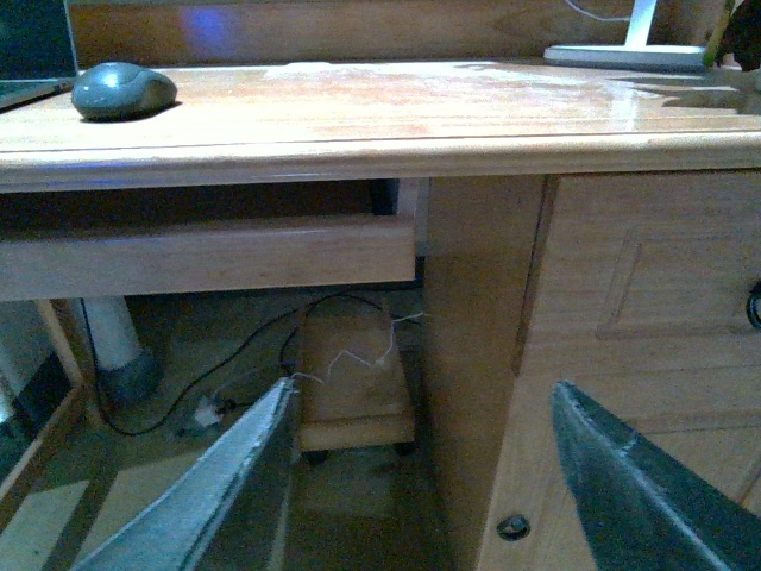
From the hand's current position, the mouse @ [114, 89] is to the left.
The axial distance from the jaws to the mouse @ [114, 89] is 32 cm.
